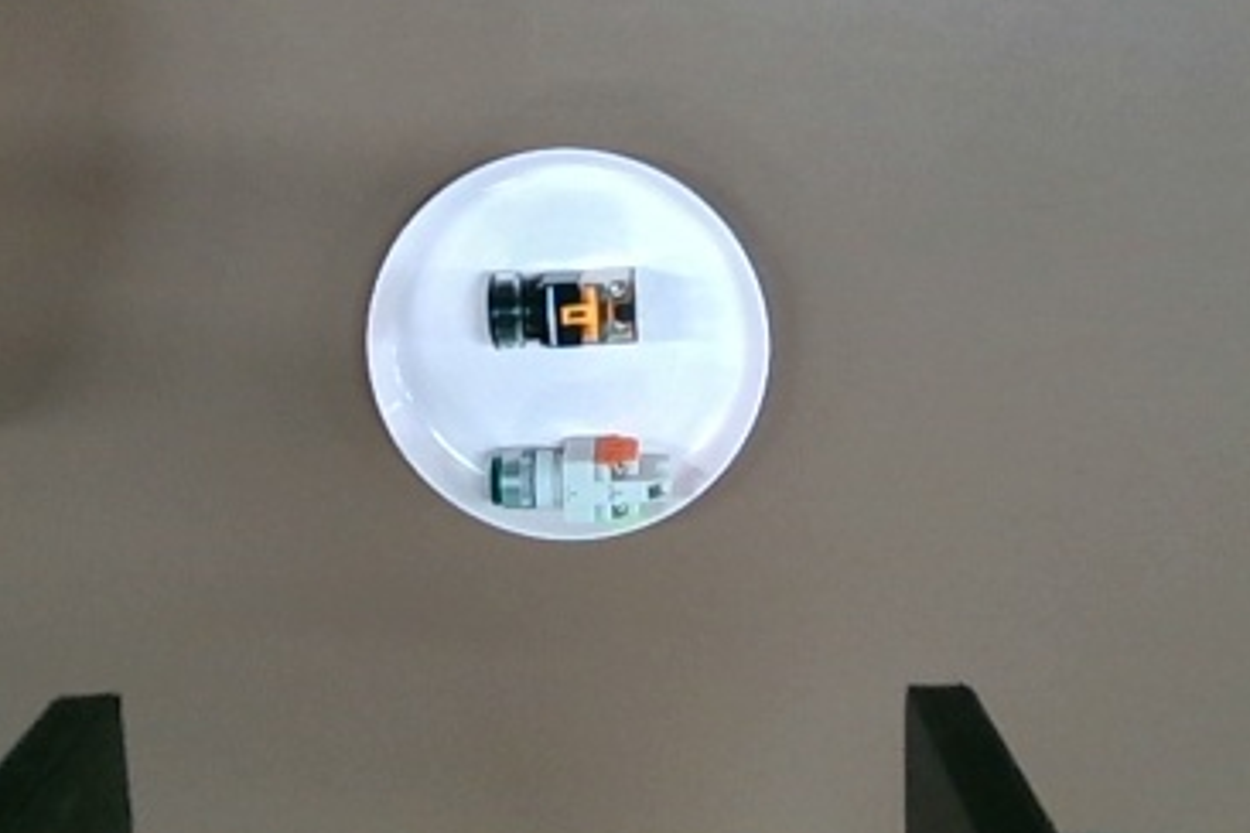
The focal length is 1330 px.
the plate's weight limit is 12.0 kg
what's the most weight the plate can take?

12.0 kg

Find the true width of the plate at <421, 380>. I need it in cm.

18.5 centimeters

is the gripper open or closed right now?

it's open

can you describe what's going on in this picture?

a round white plate sits on a plain brownish-gray surface with two small switch-like parts lying on it. one is mostly black with a yellow-orange bit, and the other is pale with an orange-red bit. two dark gripper fingers show at the bottom corners.

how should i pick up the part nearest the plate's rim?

gently by its body, avoiding the rim

From the camera, how far is the plate at <421, 380>, in cm?

62.0 centimeters

